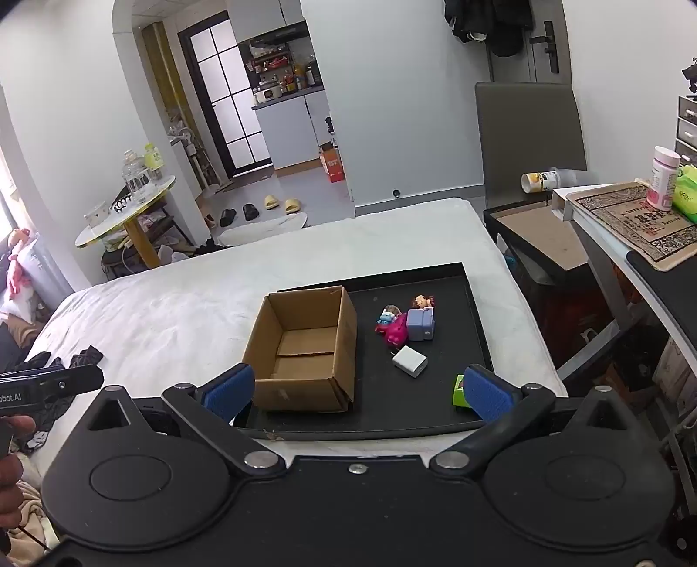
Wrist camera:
In this picture, how far from the camera is point (354, 121), in meters? Return JSON. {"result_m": 1.48}
How distant is point (202, 59) from point (361, 330), in meters? Return JSON. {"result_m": 3.24}
Answer this for the image: point (411, 93) closer to the camera than point (202, 59)? Return JSON. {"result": true}
how far between point (354, 121) and point (553, 305)
Use meters. Return JSON. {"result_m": 1.31}
what depth is point (307, 395) at
Use meters. Return JSON. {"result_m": 0.40}
